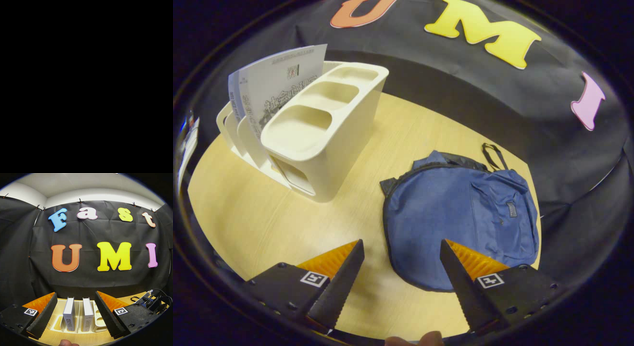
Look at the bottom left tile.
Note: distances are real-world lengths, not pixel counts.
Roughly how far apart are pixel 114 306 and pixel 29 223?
1084 mm

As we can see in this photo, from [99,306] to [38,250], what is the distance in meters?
0.794

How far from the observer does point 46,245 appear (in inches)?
27.73

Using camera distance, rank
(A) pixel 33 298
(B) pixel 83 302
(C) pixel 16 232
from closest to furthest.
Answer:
(B) pixel 83 302
(C) pixel 16 232
(A) pixel 33 298

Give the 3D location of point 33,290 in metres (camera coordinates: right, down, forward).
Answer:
(-0.572, 0.394, 0.623)

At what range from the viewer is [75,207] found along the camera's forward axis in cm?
76.1

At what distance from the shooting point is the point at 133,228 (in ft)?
2.218

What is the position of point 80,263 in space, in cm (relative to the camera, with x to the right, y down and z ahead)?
(-5.7, 4.1, 68.7)

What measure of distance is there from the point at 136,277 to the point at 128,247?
0.351 meters

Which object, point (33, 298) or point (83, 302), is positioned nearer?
point (83, 302)

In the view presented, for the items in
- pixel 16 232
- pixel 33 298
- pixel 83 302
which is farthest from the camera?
pixel 33 298

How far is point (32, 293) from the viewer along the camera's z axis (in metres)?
0.607

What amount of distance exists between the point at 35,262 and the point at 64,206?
0.903 metres

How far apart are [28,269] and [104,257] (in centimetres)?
78.2

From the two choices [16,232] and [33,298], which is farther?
[33,298]

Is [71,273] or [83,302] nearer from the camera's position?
[83,302]

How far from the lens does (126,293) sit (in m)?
0.654

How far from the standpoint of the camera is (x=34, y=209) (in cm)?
66.8

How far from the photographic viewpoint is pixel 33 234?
67.7 centimetres

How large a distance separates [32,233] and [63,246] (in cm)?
44.7

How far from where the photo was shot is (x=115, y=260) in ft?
2.197

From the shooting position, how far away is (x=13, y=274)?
1.495ft

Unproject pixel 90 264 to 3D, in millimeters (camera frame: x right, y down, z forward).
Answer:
(32, 48, 686)
